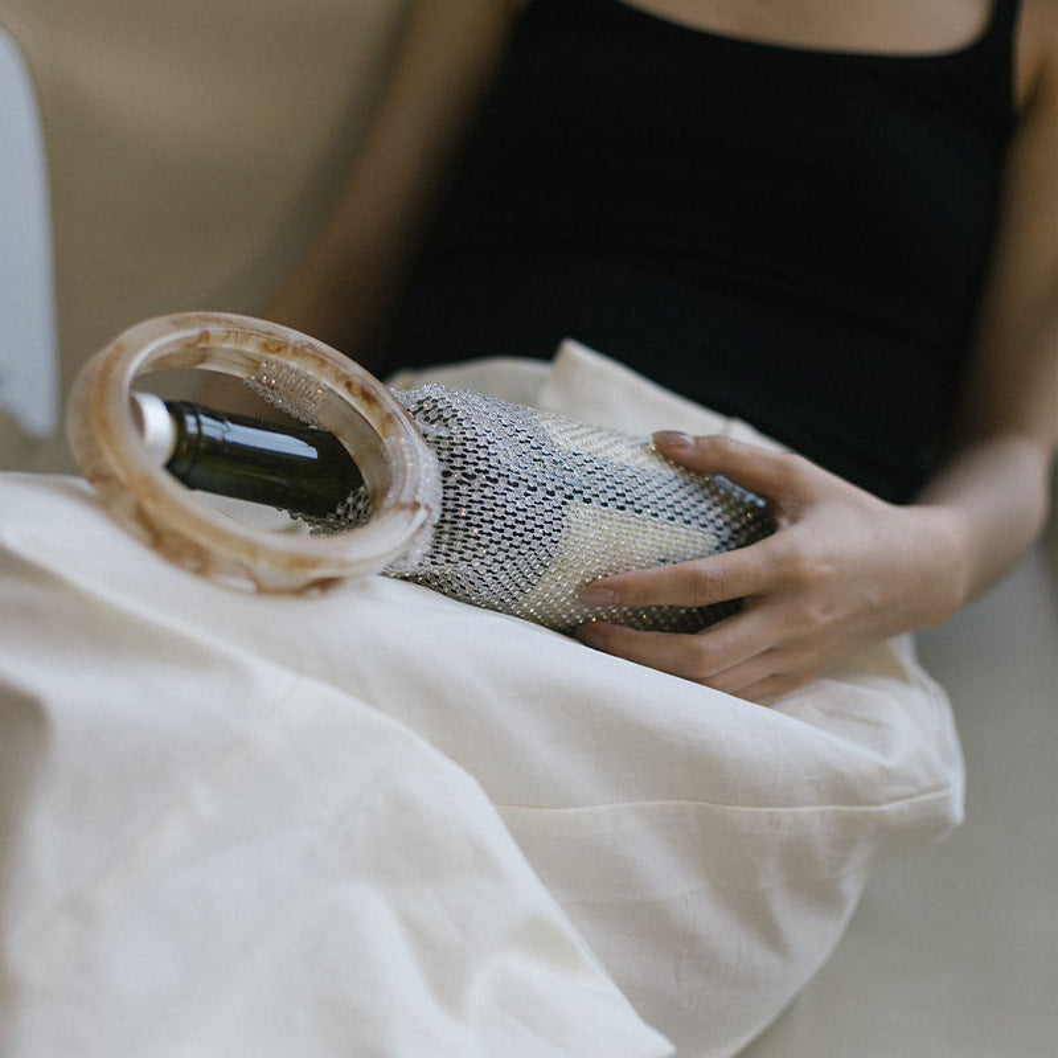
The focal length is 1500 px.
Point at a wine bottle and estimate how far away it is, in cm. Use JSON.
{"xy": [249, 456], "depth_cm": 61.3}
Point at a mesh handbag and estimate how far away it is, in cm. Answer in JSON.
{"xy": [419, 483], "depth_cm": 63.0}
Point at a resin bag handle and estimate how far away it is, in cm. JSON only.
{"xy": [206, 524], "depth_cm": 56.5}
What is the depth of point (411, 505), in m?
0.621
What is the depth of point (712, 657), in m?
0.717
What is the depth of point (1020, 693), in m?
0.985
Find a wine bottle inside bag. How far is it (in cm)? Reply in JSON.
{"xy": [491, 501], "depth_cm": 65.9}
